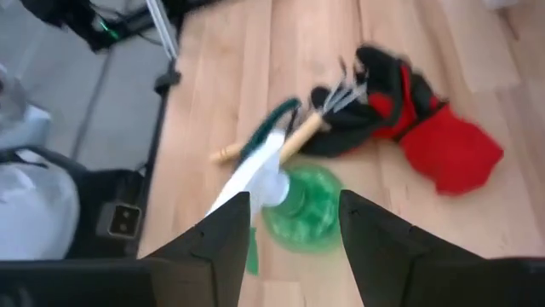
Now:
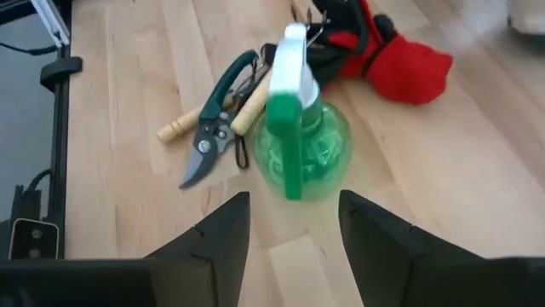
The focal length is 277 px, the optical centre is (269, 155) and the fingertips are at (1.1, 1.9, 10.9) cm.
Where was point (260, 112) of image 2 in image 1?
[290, 157]
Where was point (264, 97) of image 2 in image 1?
[294, 146]
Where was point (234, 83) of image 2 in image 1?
[273, 126]
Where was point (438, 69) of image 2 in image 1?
[477, 160]
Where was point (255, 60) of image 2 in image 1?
[296, 108]
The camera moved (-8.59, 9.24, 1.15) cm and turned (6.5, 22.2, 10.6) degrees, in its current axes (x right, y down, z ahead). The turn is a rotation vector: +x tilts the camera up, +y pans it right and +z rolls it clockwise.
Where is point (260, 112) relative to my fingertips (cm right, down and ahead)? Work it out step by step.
Match in image 1: (290, 157)
Lens distortion: small
With the camera's turn undone = (290, 157) rotated by (-6.5, -22.2, -10.6) degrees = (183, 196)
Shift in y = 196 - 112 = 84 px
Pixels from centre = 196 - 155 = 41 px
Depth = (focal length · move down - pixels from centre · move ahead) / shift = (277 · 9.24 - 41 · 1.15) / 84 = (2559.48 - 47.15) / 84 = 2512.33 / 84 = 29.9 cm
Right of the camera = (x - centre x) · depth / focal length = (260 - 269) · 29.9 / 277 = -1.0 cm
Down from the camera = (y - centre y) · depth / focal length = (112 - 155) · 29.9 / 277 = -4.6 cm
Offset = (right, down, depth) - fingertips = (-1.0, -4.6, 29.9) - (1.1, 1.9, 10.9) = (-2.1, -6.5, 19.0) cm
Between the fingers? no
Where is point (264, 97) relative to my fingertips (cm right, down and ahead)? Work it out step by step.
Match in image 1: (294, 146)
Lens distortion: small
With the camera's turn undone = (294, 146) rotated by (-6.5, -22.2, -10.6) degrees = (185, 184)
Shift in y = 184 - 97 = 87 px
Pixels from centre = 184 - 155 = 29 px
Depth = (focal length · move down - pixels from centre · move ahead) / shift = (277 · 9.24 - 29 · 1.15) / 87 = (2559.48 - 33.35) / 87 = 2526.13 / 87 = 29.0 cm
Right of the camera = (x - centre x) · depth / focal length = (264 - 269) · 29.0 / 277 = -0.5 cm
Down from the camera = (y - centre y) · depth / focal length = (97 - 155) · 29.0 / 277 = -6.1 cm
Offset = (right, down, depth) - fingertips = (-0.5, -6.1, 29.0) - (1.1, 1.9, 10.9) = (-1.6, -8.0, 18.1) cm
Between the fingers? no
